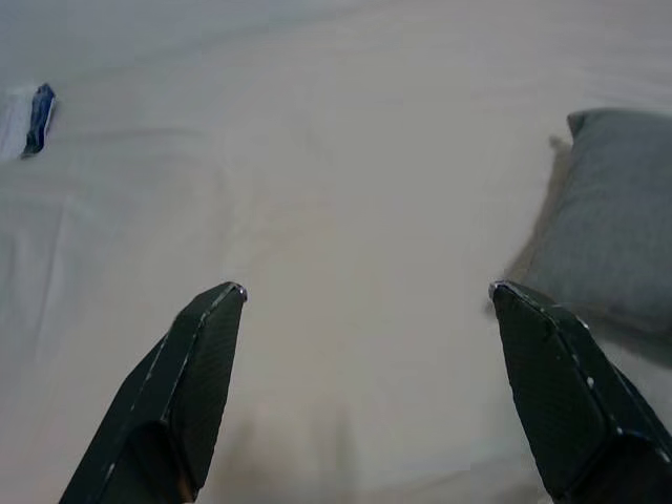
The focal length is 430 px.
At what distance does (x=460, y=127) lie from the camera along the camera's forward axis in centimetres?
55.0

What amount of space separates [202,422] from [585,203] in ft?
1.23

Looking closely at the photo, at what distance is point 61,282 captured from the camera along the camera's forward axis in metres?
0.51

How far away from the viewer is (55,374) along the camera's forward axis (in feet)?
1.43

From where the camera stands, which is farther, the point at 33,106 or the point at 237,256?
the point at 33,106

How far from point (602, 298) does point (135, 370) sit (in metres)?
0.34

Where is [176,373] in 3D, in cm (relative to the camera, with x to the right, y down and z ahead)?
(-2.7, 2.1, 7.2)

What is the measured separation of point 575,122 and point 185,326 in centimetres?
49.3

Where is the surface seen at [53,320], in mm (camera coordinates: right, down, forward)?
(-323, 79, 478)

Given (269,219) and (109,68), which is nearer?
(269,219)

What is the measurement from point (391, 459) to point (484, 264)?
20.1 cm

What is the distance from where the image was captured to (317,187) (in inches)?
20.47

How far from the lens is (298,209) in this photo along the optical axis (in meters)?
0.50

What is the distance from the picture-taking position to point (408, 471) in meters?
0.33

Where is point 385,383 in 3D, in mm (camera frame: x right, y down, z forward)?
(40, 113, 361)

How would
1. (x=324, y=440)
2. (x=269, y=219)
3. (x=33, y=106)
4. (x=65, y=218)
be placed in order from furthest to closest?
(x=33, y=106) → (x=65, y=218) → (x=269, y=219) → (x=324, y=440)

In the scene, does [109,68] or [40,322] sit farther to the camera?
[109,68]

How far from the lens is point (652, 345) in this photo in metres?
0.35

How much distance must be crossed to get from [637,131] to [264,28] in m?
0.69

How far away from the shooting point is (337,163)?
542mm

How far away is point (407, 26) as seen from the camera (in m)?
0.79

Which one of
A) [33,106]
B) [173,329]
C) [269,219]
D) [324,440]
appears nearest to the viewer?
[173,329]

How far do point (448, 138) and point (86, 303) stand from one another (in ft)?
1.57
